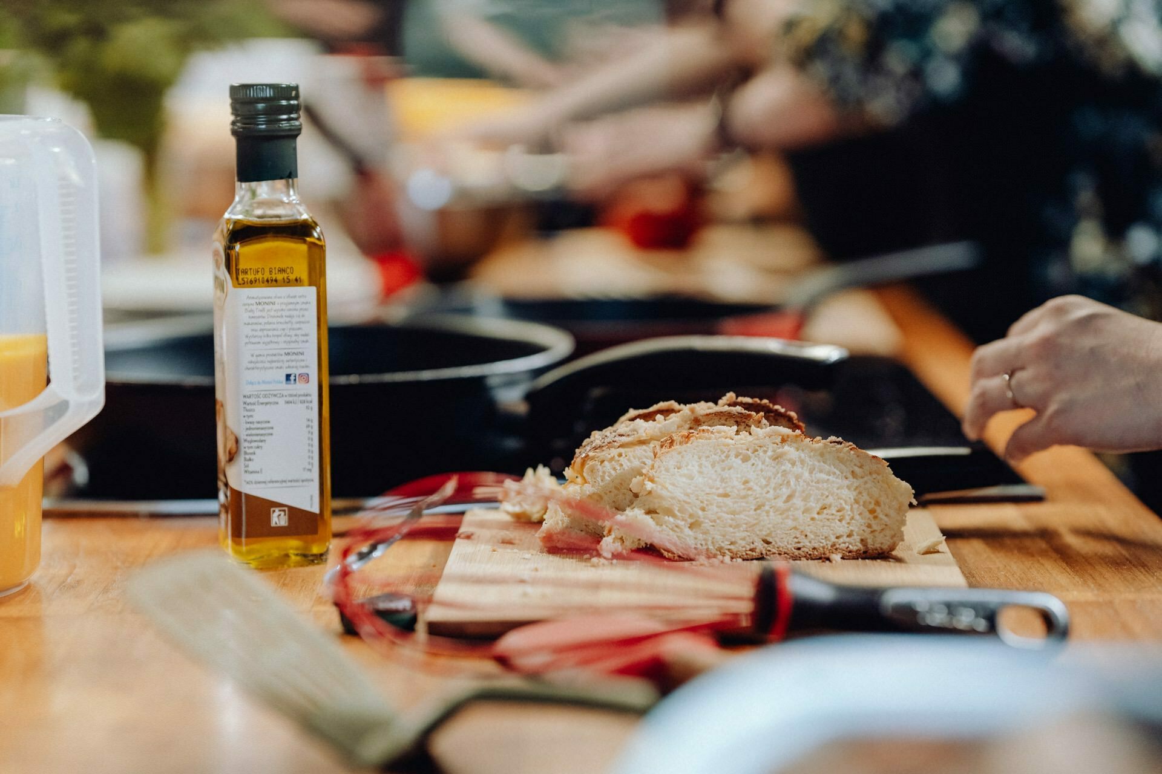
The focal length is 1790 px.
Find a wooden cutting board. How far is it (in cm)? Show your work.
Position in the image: (575, 583)
Opposite edges: (436, 587), (957, 569)
Apparent size = sqrt((957 - 436)^2 + (587 - 569)^2) = 521 px
Real size: about 26.6 cm
Distance = focal length * real size / apparent size = 1790 * 26.6 / 521 = 91.4 cm
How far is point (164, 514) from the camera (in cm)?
111.1
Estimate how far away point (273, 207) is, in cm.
94.0
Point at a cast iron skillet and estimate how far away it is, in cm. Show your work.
Position in the image: (417, 397)
Opposite edges: (80, 438), (842, 357)
Apparent size = sqrt((842 - 80)^2 + (438 - 357)^2) = 766 px
Real size: about 48.4 cm
Distance = focal length * real size / apparent size = 1790 * 48.4 / 766 = 113.1 cm
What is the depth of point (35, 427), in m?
0.918
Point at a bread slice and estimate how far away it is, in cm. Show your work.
Position in the image: (731, 487)
Opposite edges: (567, 473), (909, 498)
Apparent size = sqrt((909 - 567)^2 + (498 - 473)^2) = 343 px
Real size: about 18.3 cm
Distance = focal length * real size / apparent size = 1790 * 18.3 / 343 = 95.5 cm
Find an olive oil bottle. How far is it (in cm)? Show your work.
Position in the image: (270, 344)
Opposite edges: (262, 84), (276, 564)
Apparent size = sqrt((276 - 262)^2 + (564 - 84)^2) = 480 px
Real size: about 25.2 cm
Distance = focal length * real size / apparent size = 1790 * 25.2 / 480 = 94.0 cm
